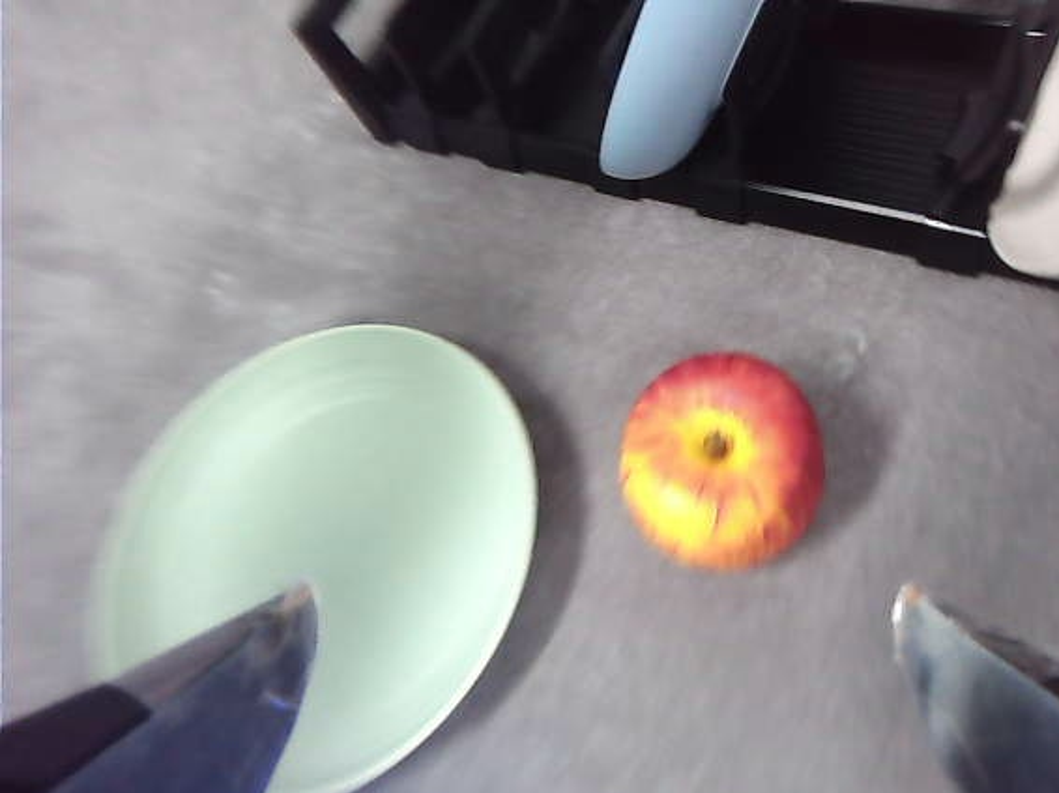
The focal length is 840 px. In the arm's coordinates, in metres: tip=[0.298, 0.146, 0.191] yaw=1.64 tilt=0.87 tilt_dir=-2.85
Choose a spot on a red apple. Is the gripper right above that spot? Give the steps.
Red apple: pixel (725, 462)
Spot straight below the gripper: (739, 756)
Offset right in the picture: about 0.009 m
Offset up in the picture: about 0.080 m
Picture right, in the arm's axes = (cos(yaw), sin(yaw)) = (cos(1.64), sin(1.64)) = (-0.069, 0.998)
Picture up, in the arm's axes = (-sin(yaw), cos(yaw)) = (-0.998, -0.069)
Move = offset right * picture right + offset up * picture up = 0.009 * (-0.069, 0.998) + 0.080 * (-0.998, -0.069) = (-0.080, 0.003) m
Goal = tip + move = (0.298, 0.146) + (-0.080, 0.003) = (0.218, 0.149) m
Length of the move = sqrt((-0.080)^2 + 0.003^2) = 0.080 m
Lined up (within 0.02 m)? 0.080 >= 0.02, so no
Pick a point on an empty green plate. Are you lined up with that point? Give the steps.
Empty green plate: pixel (320, 550)
Spot straight below the gripper: (739, 756)
Offset right in the picture: about -0.176 m
Offset up in the picture: about 0.089 m
Picture right, in the arm's axes = (cos(yaw), sin(yaw)) = (cos(1.64), sin(1.64)) = (-0.069, 0.998)
Picture up, in the arm's axes = (-sin(yaw), cos(yaw)) = (-0.998, -0.069)
Move = offset right * picture right + offset up * picture up = -0.176 * (-0.069, 0.998) + 0.089 * (-0.998, -0.069) = (-0.077, -0.182) m
Goal = tip + move = (0.298, 0.146) + (-0.077, -0.182) = (0.221, -0.036) m
Length of the move = sqrt((-0.077)^2 + (-0.182)^2) = 0.198 m
Lined up (within 0.02 m)? 0.198 >= 0.02, so no
